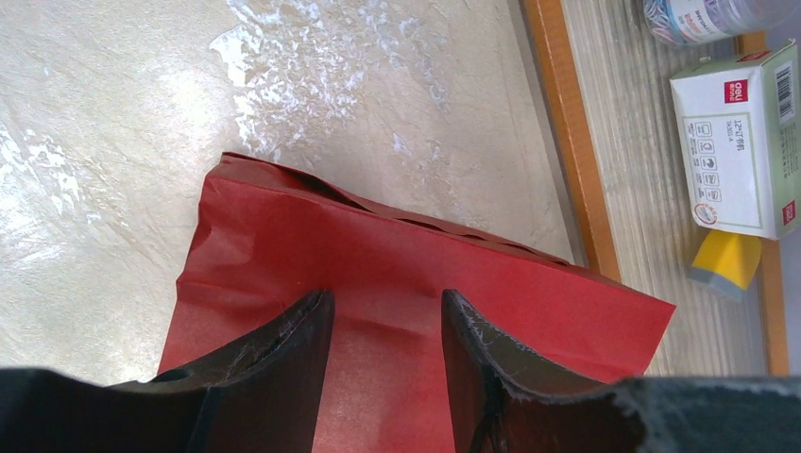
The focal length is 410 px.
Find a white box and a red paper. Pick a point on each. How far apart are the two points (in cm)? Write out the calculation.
White box: at (738, 152), depth ≈ 24.9 cm
Red paper: at (397, 256), depth ≈ 16.3 cm
Offset across the image ≈ 21.8 cm
Depth offset = 24.9 - 16.3 = 8.6 cm
Distance = √(offset across the image² + depth offset²) = √(21.8² + 8.6²) = 23.4 cm
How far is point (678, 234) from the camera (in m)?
0.318
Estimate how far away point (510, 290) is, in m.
0.179
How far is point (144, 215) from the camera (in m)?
0.193
